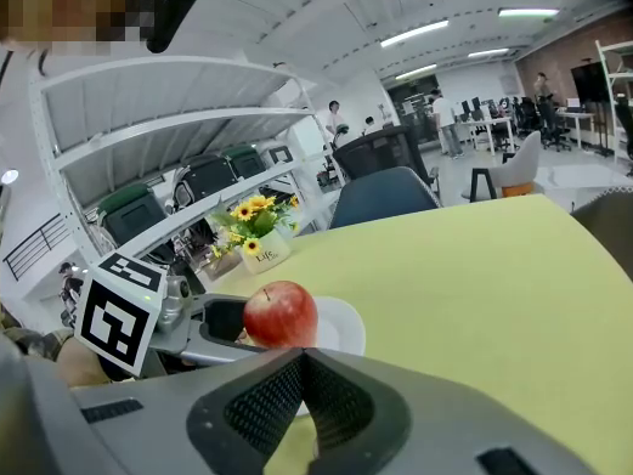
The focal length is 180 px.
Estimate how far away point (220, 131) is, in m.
1.044
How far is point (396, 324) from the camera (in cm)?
17.8
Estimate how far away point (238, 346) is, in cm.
14.3
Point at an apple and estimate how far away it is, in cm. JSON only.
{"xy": [278, 316], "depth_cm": 16.6}
